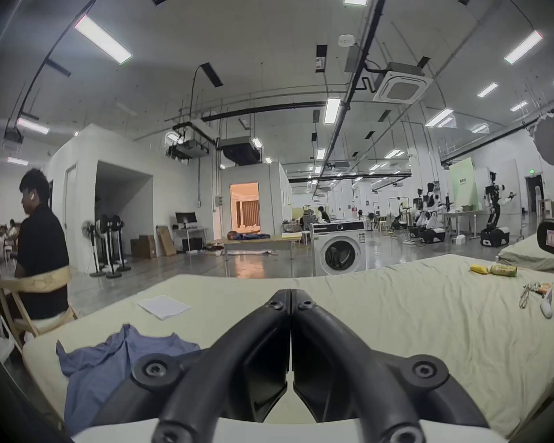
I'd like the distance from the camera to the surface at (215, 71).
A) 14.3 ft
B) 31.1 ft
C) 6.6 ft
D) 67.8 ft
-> A) 14.3 ft
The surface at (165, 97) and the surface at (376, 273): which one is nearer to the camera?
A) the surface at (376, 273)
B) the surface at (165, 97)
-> A) the surface at (376, 273)
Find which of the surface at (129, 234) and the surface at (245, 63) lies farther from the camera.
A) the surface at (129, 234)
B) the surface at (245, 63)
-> A) the surface at (129, 234)
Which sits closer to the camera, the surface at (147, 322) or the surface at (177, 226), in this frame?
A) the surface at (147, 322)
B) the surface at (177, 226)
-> A) the surface at (147, 322)
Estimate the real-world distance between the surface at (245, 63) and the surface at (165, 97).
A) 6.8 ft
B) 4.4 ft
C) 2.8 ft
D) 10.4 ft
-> D) 10.4 ft
